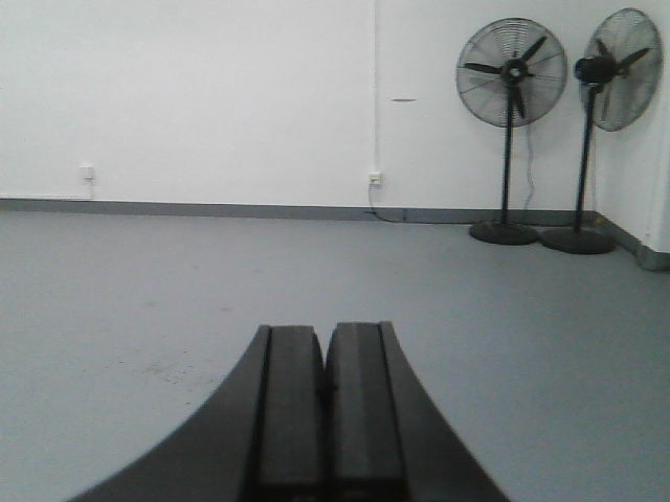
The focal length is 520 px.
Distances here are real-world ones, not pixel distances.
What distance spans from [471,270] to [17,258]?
250.7cm

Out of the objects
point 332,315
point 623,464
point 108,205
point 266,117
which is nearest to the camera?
point 623,464

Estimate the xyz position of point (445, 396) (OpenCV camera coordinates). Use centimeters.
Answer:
(38.4, 53.1, 163.0)

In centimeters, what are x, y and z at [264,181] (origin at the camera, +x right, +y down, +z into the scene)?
(-40.2, -32.0, 353.5)

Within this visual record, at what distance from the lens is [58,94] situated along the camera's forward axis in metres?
3.604

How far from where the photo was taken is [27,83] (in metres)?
3.616

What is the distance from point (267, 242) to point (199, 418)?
9.945 ft

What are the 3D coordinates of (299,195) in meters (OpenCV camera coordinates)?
(-0.158, -0.226, 3.522)

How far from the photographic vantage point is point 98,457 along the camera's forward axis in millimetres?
1411

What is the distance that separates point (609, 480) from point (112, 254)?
2.597 meters

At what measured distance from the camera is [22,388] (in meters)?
1.736

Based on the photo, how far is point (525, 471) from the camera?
1330 millimetres

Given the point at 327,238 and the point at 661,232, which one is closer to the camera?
the point at 661,232

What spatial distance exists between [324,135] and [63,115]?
6.067 feet

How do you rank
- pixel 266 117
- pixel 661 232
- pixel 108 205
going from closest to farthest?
pixel 661 232, pixel 266 117, pixel 108 205

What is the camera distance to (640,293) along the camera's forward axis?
91.54 inches

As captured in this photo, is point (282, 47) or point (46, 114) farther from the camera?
point (46, 114)

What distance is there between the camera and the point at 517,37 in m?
3.027

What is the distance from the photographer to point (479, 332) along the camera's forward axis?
2021 millimetres

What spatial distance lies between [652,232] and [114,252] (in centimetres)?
285.7

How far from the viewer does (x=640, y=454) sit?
1.377 meters

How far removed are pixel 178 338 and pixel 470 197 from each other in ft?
6.857

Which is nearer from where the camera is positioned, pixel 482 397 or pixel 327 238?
pixel 482 397
